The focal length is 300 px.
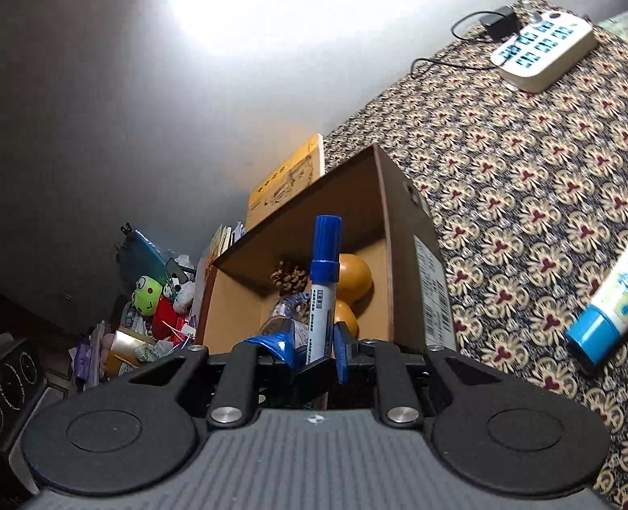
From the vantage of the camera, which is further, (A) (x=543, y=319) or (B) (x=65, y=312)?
(B) (x=65, y=312)

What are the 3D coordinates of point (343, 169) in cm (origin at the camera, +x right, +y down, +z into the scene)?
(2.8, -8.4, 28.6)

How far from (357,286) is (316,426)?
0.250m

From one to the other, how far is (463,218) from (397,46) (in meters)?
0.380

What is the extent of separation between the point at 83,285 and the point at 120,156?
0.900m

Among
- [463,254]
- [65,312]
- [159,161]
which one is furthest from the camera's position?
[65,312]

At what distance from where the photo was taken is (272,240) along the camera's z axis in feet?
1.252

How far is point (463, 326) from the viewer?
234 millimetres

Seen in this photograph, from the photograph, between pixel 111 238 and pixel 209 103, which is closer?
pixel 209 103

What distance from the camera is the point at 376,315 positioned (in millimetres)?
301

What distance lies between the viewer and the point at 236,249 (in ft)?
1.322

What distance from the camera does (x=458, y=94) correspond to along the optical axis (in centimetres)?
34.8

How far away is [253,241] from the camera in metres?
0.387

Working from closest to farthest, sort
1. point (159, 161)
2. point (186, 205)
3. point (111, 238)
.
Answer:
point (159, 161) → point (186, 205) → point (111, 238)

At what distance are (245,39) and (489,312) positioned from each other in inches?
22.20

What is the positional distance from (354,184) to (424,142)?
152 millimetres

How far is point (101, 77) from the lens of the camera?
45.4cm

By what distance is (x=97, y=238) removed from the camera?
871 mm

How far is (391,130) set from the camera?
439mm

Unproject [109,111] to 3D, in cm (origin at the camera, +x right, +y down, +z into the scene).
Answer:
(-48.3, -33.7, 52.6)

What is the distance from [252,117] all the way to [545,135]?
1.757 ft

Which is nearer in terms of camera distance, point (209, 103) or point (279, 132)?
point (209, 103)

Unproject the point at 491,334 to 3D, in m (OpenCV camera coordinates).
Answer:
(0.146, 0.066, 0.211)
